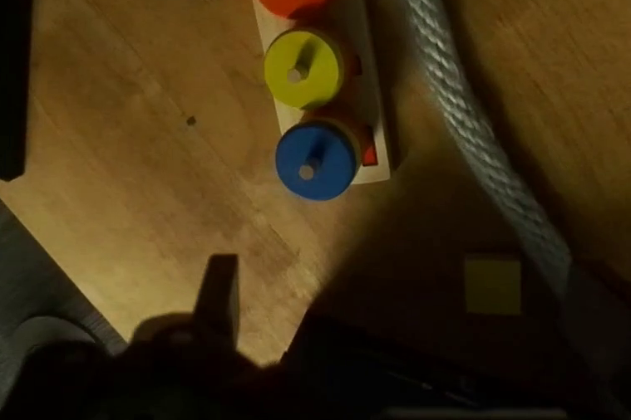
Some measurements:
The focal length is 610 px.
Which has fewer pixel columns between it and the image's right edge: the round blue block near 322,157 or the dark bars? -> the round blue block
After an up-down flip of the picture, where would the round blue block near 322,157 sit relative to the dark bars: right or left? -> right
